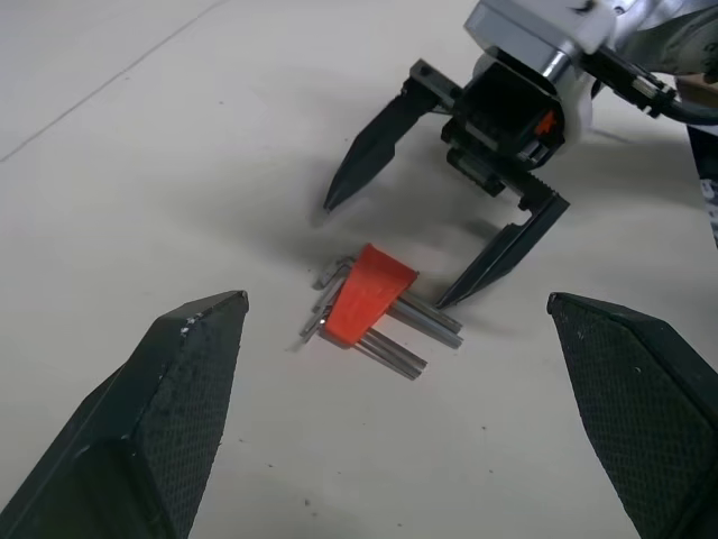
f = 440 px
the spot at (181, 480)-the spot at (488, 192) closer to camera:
the spot at (181, 480)
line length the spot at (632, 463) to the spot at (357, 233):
7 in
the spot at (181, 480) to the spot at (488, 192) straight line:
8 in
